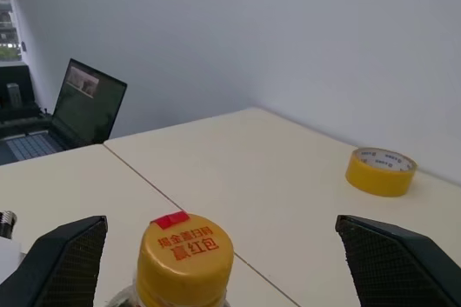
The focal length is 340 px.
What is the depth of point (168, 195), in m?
0.461
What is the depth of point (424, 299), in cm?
6.7
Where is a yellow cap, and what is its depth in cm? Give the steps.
Position in the image: (186, 254)
Opposite edges: (138, 258), (227, 278)
Apparent size = sqrt((227 - 138)^2 + (278 - 258)^2) = 91 px
Physical size: about 2.7 cm
Depth = focal length * physical size / apparent size = 340 * 2.7 / 91 = 10.1 cm
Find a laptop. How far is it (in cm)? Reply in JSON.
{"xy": [91, 96], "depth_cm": 82.0}
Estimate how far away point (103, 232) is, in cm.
10.0
